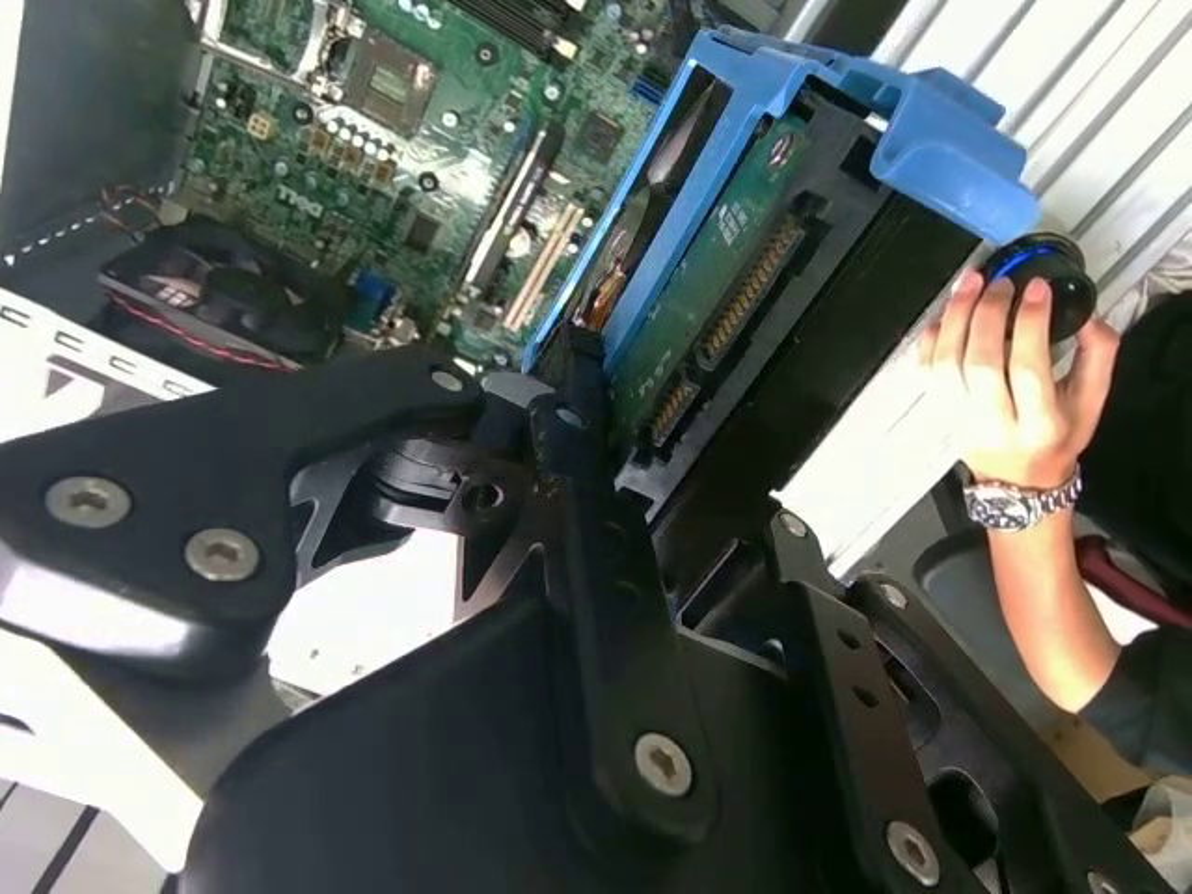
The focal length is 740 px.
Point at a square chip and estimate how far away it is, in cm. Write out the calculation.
Position in the image: (392, 84)
Edges: (354, 63), (427, 104)
Size in the image = √((427 − 354)² + (104 − 63)²) = 84 px
Actual size ≈ 4.2 cm
Distance from the camera = focal length × actual size ÷ size in the image = 740 × 4.2 ÷ 84 = 37.0 cm
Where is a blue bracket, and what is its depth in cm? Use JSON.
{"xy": [941, 153], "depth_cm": 9.4}
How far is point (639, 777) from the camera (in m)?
0.062
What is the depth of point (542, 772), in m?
0.066
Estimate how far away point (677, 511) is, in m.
0.134
